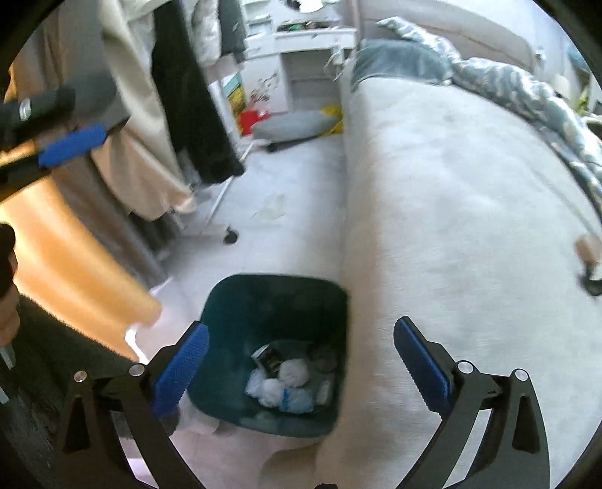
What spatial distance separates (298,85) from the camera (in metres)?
1.41

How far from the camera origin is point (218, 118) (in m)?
0.42

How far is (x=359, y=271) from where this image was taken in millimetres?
249

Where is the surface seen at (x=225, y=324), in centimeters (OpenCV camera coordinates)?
(-13.1, 12.3, 37.4)

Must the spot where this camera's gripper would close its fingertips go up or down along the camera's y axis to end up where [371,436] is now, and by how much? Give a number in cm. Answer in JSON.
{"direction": "down", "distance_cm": 8.0}

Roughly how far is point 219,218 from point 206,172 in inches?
15.49

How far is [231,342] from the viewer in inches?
16.02

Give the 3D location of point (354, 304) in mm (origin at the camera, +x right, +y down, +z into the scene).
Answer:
(58, 55, 243)

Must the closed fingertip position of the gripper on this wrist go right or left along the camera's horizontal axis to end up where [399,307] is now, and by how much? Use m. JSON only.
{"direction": "right", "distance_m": 0.070}

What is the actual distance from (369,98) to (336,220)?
1.392 feet

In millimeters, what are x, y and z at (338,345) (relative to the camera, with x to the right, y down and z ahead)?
(87, 213, 503)

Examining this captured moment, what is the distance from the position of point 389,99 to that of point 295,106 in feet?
4.47

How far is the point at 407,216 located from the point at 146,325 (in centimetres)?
78.6

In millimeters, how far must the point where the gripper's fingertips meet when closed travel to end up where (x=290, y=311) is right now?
312

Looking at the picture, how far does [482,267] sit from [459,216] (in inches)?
2.29

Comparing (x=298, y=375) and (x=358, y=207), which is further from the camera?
(x=298, y=375)

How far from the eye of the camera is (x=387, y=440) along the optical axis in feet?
0.32

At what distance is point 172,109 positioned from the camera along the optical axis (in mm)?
364

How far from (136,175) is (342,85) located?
113.5 cm

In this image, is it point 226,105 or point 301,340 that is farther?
point 226,105

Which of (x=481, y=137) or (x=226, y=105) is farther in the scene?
(x=226, y=105)

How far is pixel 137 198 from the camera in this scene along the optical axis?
438mm

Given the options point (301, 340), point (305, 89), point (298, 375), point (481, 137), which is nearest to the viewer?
point (481, 137)

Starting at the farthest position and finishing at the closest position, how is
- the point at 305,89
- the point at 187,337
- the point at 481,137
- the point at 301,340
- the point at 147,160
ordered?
the point at 305,89 > the point at 301,340 > the point at 147,160 > the point at 481,137 > the point at 187,337

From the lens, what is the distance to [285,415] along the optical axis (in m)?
0.42

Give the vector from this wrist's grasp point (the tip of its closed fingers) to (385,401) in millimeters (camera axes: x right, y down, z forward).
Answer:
(53, 57, -12)

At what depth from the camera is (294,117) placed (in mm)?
1202
